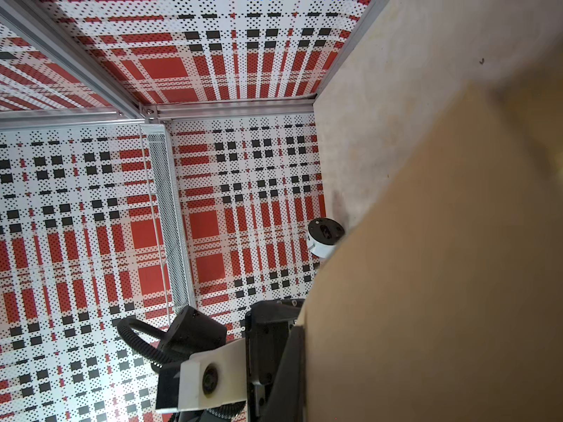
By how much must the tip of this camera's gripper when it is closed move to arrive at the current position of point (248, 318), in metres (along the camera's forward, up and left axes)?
(0.171, -0.062, 0.043)

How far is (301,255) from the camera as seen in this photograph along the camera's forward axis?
72.2 centimetres

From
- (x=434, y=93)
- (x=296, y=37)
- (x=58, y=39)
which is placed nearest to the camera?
(x=434, y=93)

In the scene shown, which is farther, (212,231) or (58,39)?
(212,231)

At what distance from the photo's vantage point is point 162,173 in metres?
0.622

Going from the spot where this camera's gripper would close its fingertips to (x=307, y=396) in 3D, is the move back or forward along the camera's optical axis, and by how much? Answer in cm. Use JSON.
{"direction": "back", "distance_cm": 3.2}

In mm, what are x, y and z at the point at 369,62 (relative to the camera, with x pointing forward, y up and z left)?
(355, 218, -139)

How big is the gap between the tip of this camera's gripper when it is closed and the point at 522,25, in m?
0.256

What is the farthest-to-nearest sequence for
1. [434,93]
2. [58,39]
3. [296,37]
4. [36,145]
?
[36,145] → [296,37] → [58,39] → [434,93]

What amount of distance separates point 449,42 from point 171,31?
1.308 feet

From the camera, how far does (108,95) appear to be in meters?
0.485

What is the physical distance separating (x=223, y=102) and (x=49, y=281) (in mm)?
596

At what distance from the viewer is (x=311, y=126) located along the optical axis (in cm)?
71.5

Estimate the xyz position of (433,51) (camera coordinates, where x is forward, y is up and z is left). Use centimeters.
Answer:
(23.8, 16.1, -16.4)

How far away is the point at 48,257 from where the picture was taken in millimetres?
628

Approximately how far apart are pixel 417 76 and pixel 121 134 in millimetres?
682

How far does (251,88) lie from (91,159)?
43.3 cm

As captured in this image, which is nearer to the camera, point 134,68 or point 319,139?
point 134,68

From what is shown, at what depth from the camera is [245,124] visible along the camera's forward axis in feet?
2.254

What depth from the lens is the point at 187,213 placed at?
0.671 metres

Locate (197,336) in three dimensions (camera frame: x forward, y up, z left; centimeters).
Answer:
(28.8, -13.6, 9.6)

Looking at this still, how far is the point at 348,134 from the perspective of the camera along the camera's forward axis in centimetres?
45.8

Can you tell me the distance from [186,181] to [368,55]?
1.718ft

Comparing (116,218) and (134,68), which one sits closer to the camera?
(134,68)

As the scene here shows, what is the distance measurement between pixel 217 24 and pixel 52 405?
892 mm

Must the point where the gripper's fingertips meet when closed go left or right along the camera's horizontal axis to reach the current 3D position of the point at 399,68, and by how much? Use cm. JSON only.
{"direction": "right", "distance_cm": 14.7}

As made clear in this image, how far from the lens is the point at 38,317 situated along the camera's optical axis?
628mm
